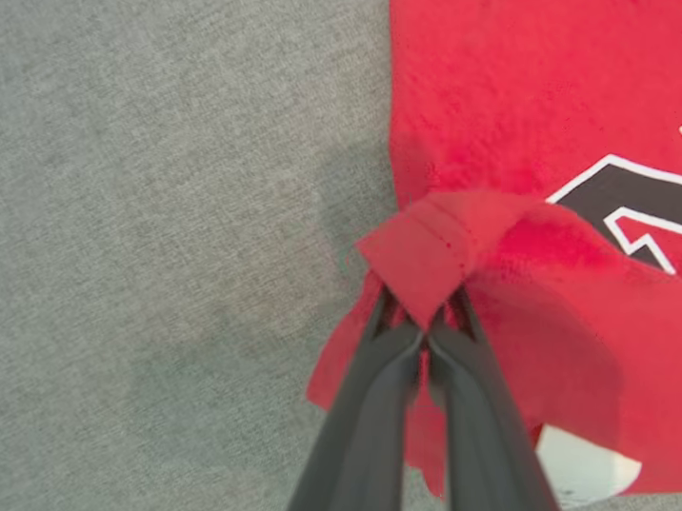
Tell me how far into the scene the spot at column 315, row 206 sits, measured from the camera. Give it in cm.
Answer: roughly 15.7 cm
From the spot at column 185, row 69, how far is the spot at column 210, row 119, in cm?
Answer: roughly 1.8 cm
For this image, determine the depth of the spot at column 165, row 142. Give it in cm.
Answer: roughly 16.0 cm
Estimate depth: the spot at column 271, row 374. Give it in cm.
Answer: roughly 16.6 cm
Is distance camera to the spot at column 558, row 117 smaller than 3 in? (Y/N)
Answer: N
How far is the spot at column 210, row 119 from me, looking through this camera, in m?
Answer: roughly 0.158 m
